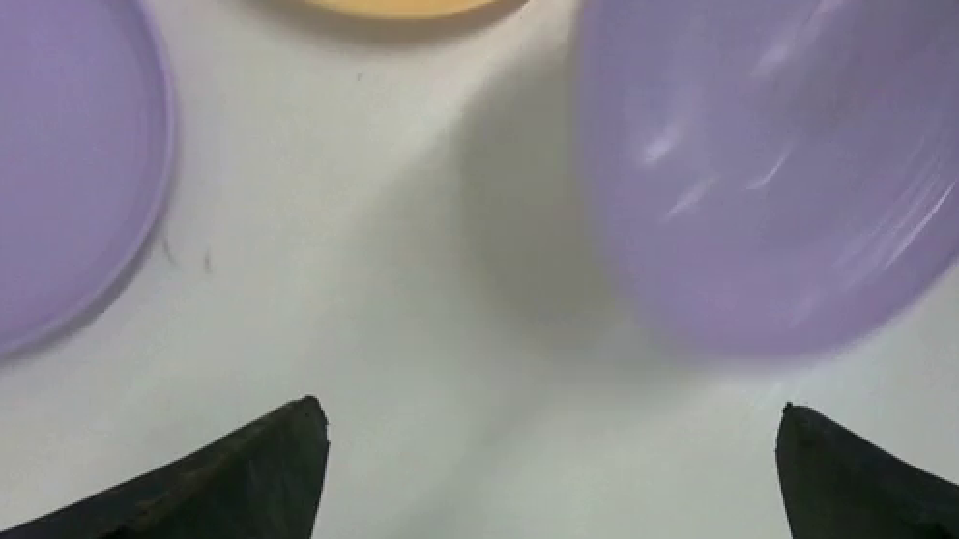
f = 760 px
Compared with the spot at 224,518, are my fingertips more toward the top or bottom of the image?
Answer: The fingertips are closer to the top edge than the spot at 224,518.
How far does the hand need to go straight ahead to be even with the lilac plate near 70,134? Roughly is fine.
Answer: Only counting the approach direction, the lilac plate near 70,134 is forward of the fingertip plane by 17 centimetres.
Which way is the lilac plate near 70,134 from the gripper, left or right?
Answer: Relative to my fingers, the lilac plate near 70,134 is on my left.
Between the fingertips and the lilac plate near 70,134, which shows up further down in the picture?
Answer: In the picture, the fingertips appear further down.
